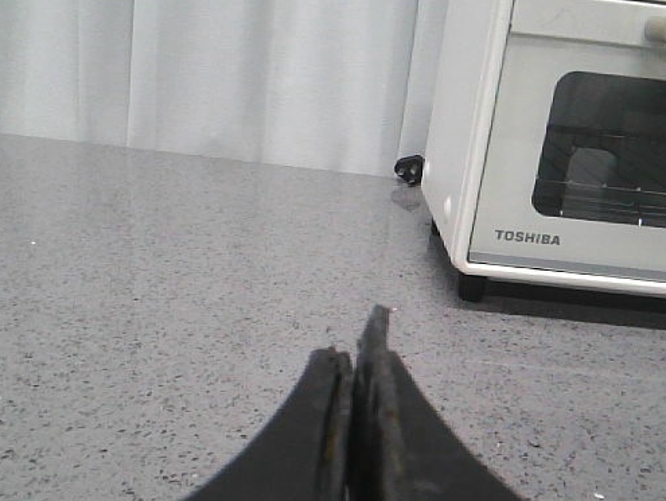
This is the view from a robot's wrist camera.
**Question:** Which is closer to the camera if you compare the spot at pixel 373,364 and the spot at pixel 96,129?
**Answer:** the spot at pixel 373,364

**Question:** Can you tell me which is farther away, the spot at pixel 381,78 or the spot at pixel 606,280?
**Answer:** the spot at pixel 381,78

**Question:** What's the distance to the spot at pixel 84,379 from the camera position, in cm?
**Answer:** 31.3 centimetres

